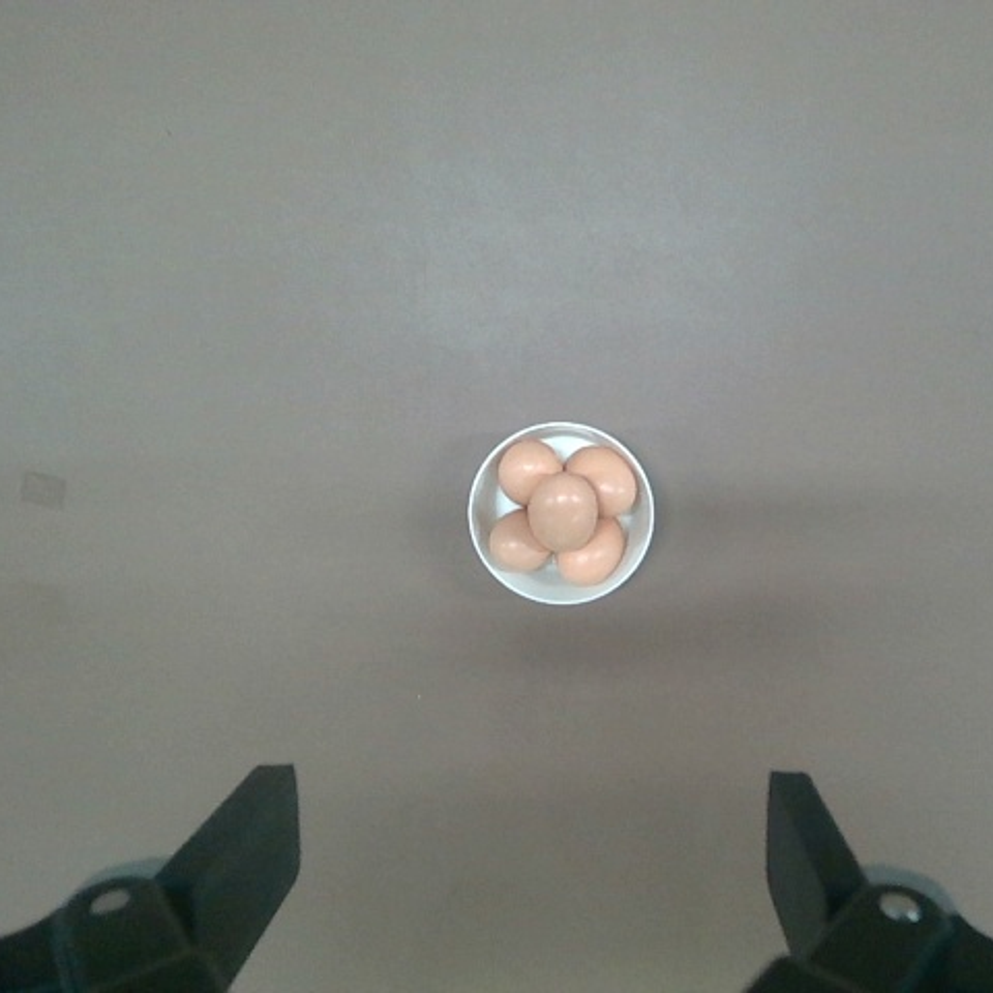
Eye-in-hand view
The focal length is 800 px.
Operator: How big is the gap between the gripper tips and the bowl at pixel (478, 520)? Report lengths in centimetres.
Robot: 37.5 centimetres
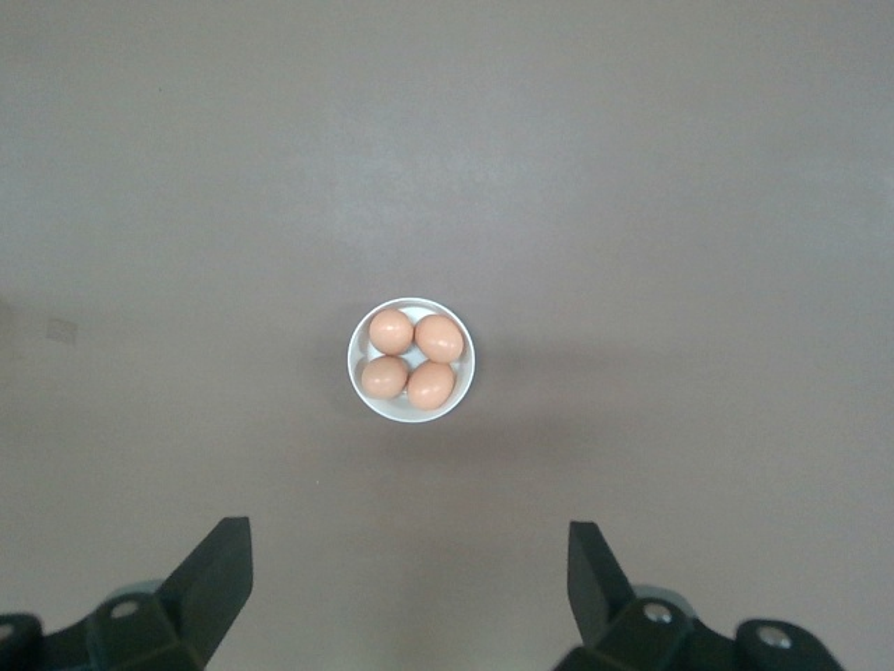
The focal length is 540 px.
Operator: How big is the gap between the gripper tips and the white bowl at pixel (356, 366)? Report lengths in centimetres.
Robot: 37.2 centimetres
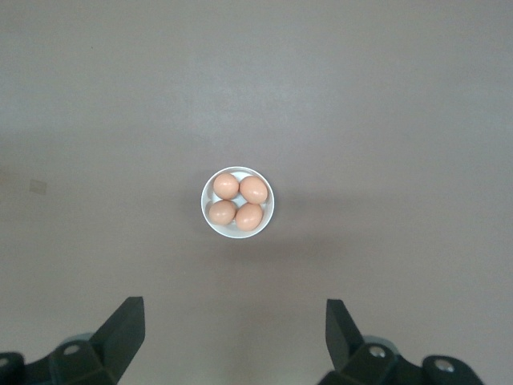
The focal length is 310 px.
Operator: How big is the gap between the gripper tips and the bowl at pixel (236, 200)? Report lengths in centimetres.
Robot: 36.9 centimetres
